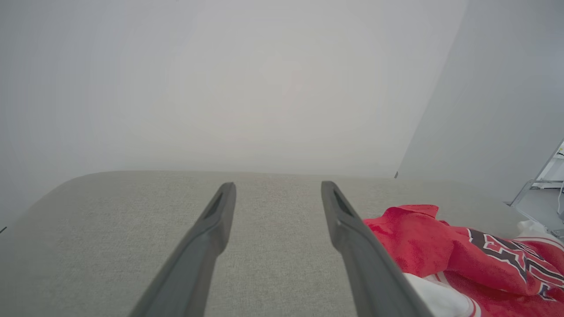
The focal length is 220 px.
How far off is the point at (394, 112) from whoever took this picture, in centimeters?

71.3 cm

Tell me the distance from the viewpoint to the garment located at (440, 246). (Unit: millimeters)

265 mm

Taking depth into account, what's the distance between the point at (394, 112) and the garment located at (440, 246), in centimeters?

56.1 cm

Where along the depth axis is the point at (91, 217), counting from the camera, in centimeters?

32.9 cm

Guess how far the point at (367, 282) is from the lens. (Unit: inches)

2.4 in

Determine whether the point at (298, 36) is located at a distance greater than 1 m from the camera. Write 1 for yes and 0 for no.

0

